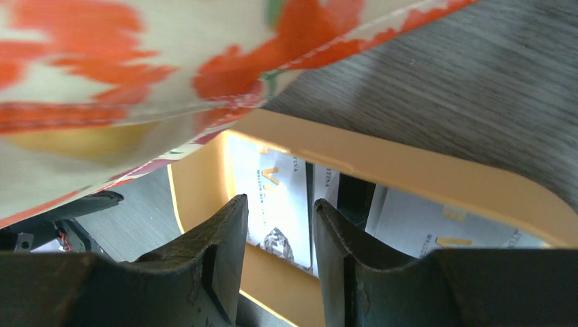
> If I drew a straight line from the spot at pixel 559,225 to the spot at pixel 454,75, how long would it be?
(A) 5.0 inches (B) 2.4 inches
B
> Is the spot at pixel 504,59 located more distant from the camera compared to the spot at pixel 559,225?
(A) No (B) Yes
B
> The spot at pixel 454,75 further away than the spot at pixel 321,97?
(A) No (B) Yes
A
